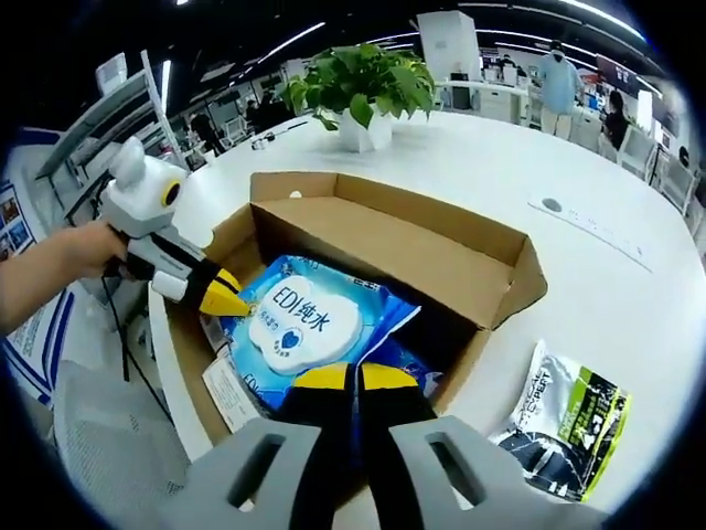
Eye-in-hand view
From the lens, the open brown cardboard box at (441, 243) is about 23.5 centimetres away.
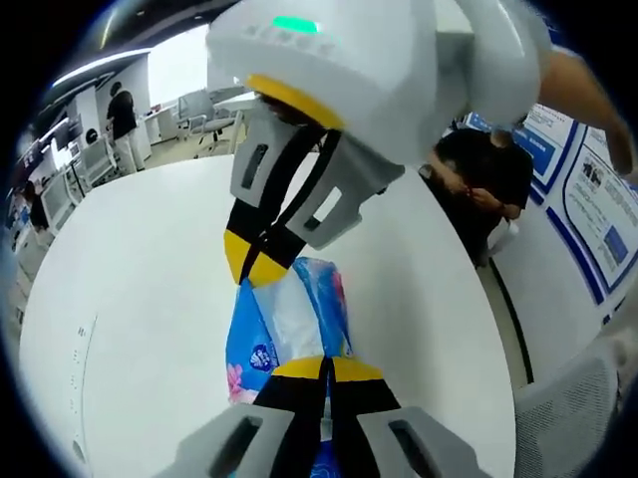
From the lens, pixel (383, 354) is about 18.5 centimetres away.
